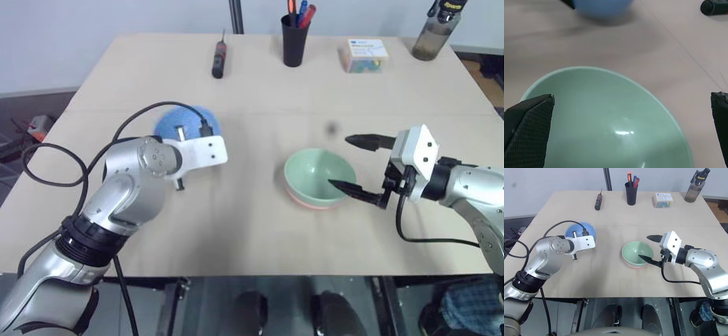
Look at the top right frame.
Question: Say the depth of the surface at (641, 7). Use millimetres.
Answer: Roughly 447 mm from the viewpoint.

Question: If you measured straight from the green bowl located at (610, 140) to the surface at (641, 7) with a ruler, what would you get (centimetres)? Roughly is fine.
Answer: Around 30 cm, point to point.

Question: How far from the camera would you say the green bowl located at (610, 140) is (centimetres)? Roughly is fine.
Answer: About 23 cm.

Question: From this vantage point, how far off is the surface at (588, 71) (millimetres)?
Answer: Looks like 204 mm.

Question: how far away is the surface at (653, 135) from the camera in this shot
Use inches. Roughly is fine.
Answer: That's 9 in.

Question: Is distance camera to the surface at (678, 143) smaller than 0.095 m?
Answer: no

